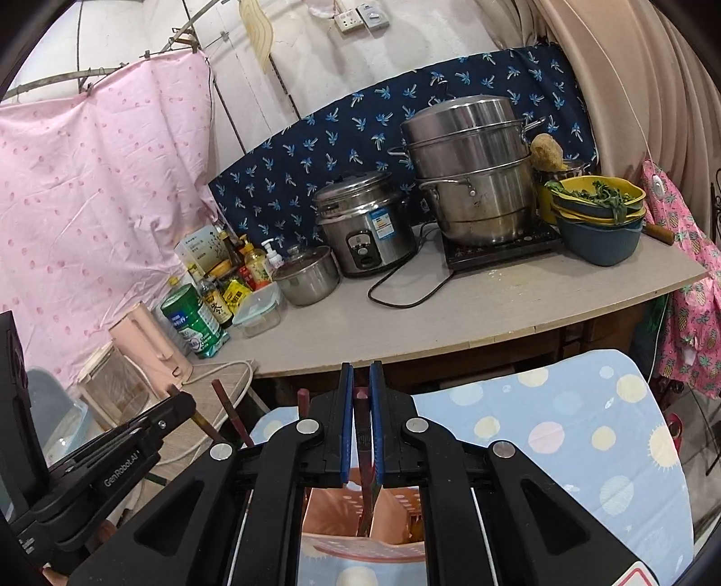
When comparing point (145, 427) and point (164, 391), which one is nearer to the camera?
point (145, 427)

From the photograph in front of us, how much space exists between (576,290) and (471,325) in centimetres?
22.1

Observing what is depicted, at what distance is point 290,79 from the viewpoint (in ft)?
2.598

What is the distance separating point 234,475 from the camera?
5.6 centimetres

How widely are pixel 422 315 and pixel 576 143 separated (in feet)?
2.398

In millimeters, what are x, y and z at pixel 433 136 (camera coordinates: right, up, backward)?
(141, 330, -471)

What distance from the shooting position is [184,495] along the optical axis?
44 millimetres

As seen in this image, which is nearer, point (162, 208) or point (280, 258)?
point (162, 208)

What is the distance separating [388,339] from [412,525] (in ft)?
1.090

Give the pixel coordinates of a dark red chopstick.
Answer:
(363, 446)

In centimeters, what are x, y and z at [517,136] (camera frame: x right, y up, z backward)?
(31.8, 34.0, -43.2)

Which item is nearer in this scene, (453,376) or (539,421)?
(539,421)

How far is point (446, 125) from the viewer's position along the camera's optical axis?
1.438ft

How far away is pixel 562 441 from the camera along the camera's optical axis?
243 millimetres

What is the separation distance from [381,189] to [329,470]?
706 millimetres

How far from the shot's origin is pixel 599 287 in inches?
14.84

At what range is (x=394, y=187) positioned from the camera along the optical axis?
72.0 cm

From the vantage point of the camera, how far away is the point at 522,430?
11.32 inches
